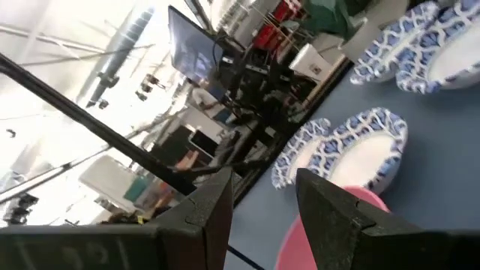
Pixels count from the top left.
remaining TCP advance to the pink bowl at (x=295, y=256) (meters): 0.125
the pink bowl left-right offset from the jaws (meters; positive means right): 0.054
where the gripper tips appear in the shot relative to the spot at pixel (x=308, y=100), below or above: below
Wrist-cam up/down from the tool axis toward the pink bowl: down
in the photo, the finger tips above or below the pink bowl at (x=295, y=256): above
